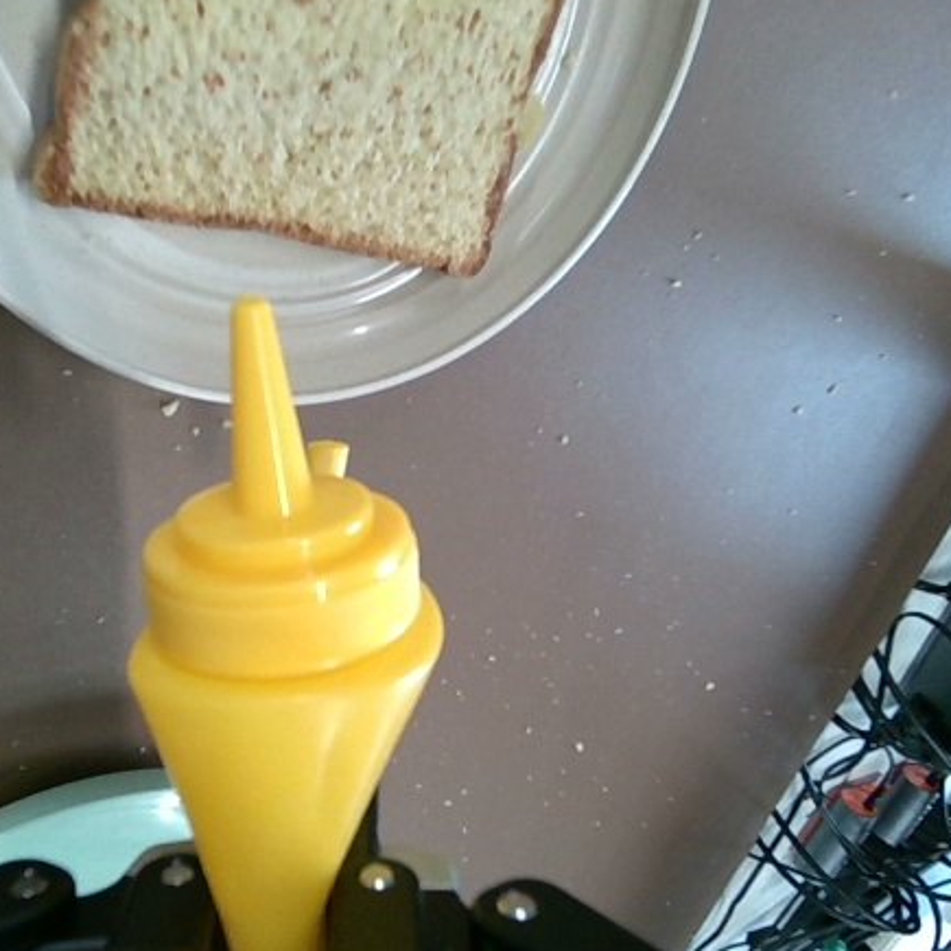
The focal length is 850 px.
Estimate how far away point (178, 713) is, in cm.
10.7
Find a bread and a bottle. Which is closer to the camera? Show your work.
Bread: pixel (322, 110), depth ≈ 19.4 cm
Bottle: pixel (285, 656), depth ≈ 10.6 cm
Compare the depths: 10.6 < 19.4
Closer: bottle
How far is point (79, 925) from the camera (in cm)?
10.7
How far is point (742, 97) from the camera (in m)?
0.267
